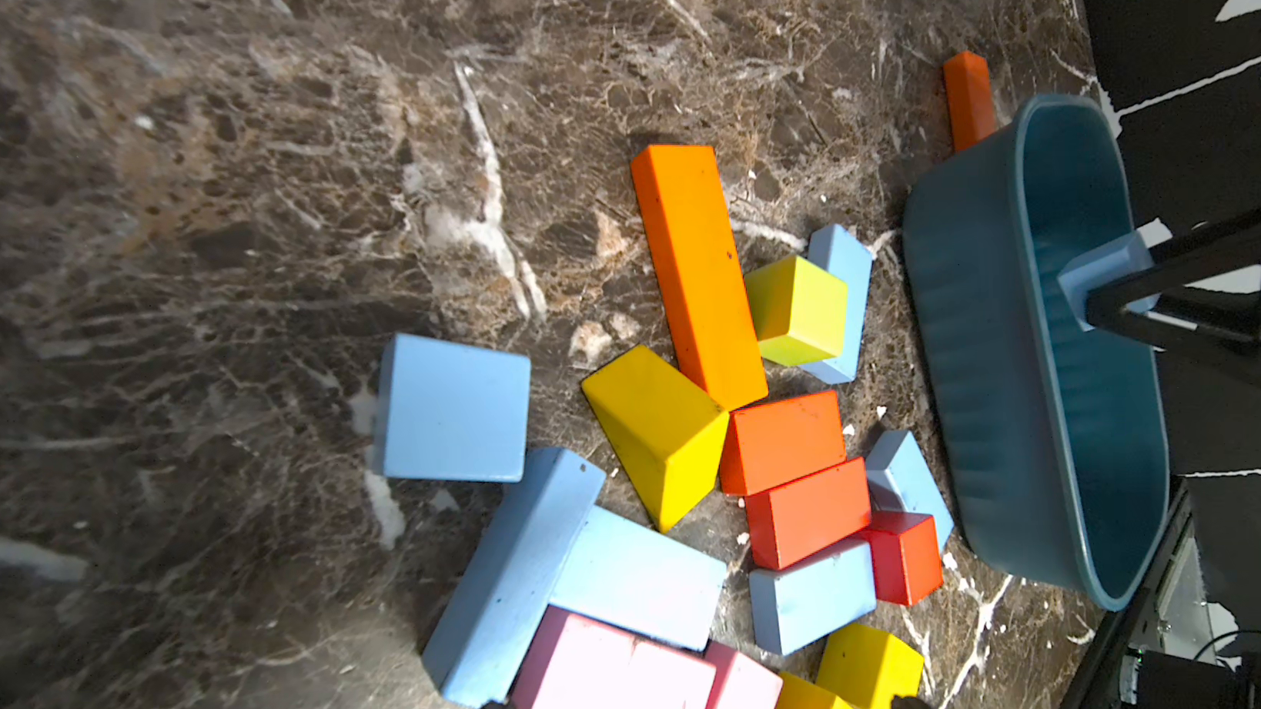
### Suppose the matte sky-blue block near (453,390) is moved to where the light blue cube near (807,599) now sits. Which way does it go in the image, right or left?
right

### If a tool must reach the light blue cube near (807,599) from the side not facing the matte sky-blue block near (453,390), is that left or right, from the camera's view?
right

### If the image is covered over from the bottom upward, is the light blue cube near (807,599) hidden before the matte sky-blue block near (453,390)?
yes

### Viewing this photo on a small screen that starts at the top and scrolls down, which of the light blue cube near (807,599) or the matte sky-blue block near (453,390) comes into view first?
the matte sky-blue block

